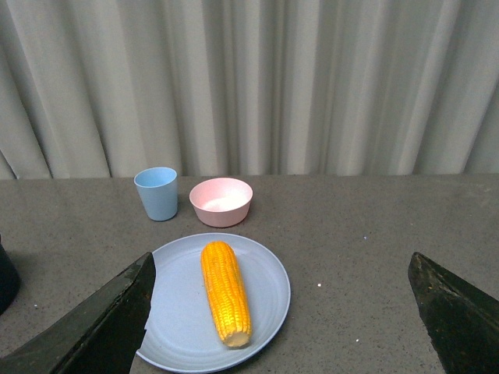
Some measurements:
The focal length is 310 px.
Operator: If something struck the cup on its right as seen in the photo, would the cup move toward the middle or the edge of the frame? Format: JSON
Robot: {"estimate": "the edge"}
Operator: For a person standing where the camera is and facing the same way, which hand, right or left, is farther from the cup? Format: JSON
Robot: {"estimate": "right"}
